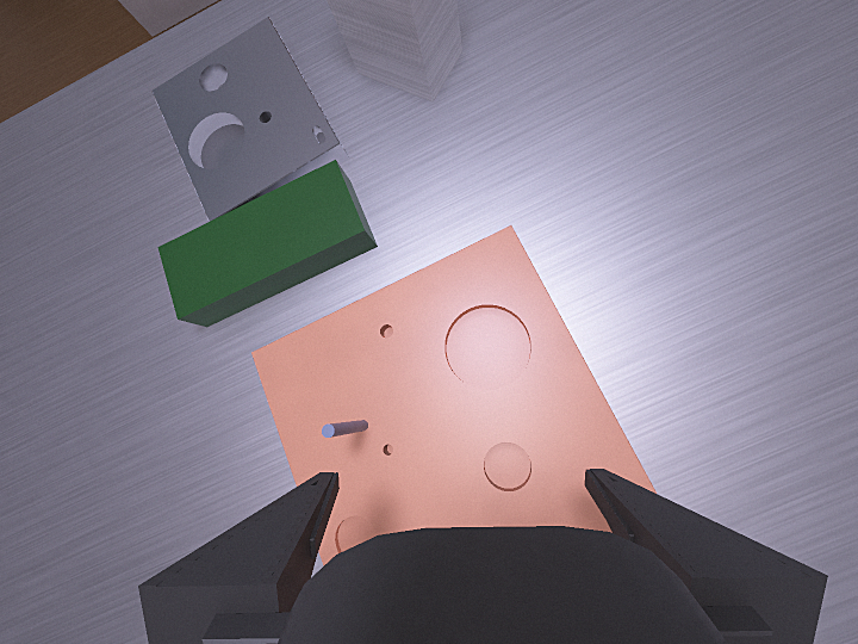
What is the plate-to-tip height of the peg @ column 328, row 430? 4 cm
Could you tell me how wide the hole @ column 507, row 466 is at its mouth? 2 cm
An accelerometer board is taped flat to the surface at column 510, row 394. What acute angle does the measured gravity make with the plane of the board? 90 degrees
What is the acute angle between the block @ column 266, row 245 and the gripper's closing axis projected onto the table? 22 degrees
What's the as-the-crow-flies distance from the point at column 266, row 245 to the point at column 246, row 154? 6 cm
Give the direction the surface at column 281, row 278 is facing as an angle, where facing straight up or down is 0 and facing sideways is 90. 90 degrees
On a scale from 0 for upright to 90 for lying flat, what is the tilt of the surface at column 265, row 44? 90 degrees
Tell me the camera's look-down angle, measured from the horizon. 76 degrees
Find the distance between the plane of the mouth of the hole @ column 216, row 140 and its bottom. 1 cm
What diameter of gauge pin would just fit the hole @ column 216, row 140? 4 cm
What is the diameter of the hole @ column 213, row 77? 2 cm
